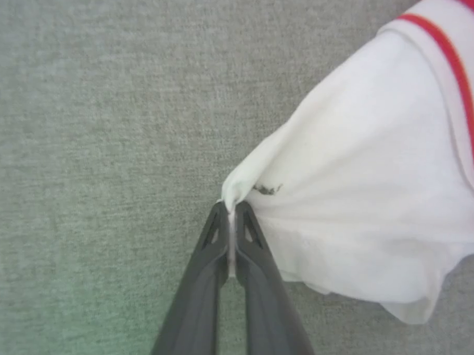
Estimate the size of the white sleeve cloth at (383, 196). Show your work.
Real size: about 8.7 cm
Opposite edges: (296, 109), (454, 267)
Size in pixels = sqrt((454 - 296)^2 + (267 - 109)^2) = 223 px
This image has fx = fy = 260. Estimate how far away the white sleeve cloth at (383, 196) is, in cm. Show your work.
Distance from the camera = focal length * real size / size in pixels = 260 * 8.7 / 223 = 10.1 cm
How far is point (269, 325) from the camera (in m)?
0.056
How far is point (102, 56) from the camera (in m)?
0.089
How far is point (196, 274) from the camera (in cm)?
6.6
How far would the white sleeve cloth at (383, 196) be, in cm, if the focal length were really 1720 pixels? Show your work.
Distance from the camera = focal length * real size / size in pixels = 1720 * 8.7 / 223 = 67.1 cm
